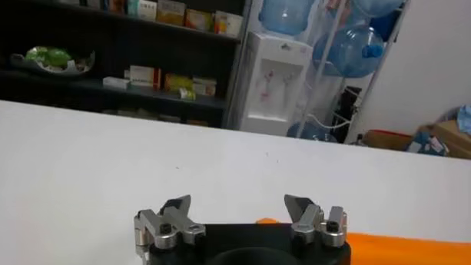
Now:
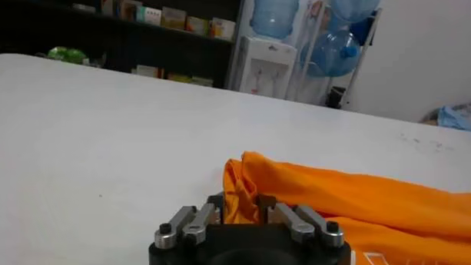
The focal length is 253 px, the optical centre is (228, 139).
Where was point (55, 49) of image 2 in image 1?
[35, 50]
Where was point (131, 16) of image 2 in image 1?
[122, 9]
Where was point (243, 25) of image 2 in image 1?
[252, 20]
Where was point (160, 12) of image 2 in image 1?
[155, 5]
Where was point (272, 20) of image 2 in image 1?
[285, 14]
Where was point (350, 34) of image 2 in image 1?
[371, 29]
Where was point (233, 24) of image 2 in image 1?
[240, 18]
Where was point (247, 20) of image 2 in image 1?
[255, 14]
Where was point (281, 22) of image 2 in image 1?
[295, 17]
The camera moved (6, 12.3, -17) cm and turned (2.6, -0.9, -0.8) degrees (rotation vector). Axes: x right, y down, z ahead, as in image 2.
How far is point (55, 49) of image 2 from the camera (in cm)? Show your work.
In image 1: (35, 50)
Lens distortion: small
Corrected for the turn = (35, 50) rotated by (-2.6, 0.9, 0.8) degrees = (45, 61)
Shift in y = 61 − 49 = 12 px
Pixels from centre = 61 − 139 = -78 px
Depth = (focal length × move down − pixels from centre × move ahead) / shift = (253 × 12.3 − (-78) × (-17)) / 12 = (3111.9 − 1326) / 12 = 1785.9 / 12 = 148.8 cm
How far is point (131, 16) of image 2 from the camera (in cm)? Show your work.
In image 1: (122, 9)
Lens distortion: small
Corrected for the turn = (122, 9) rotated by (-2.6, 0.9, 0.8) degrees = (131, 23)
Shift in y = 23 − 16 = 7 px, too small to triangulate
Depth ≈ 159.5 cm
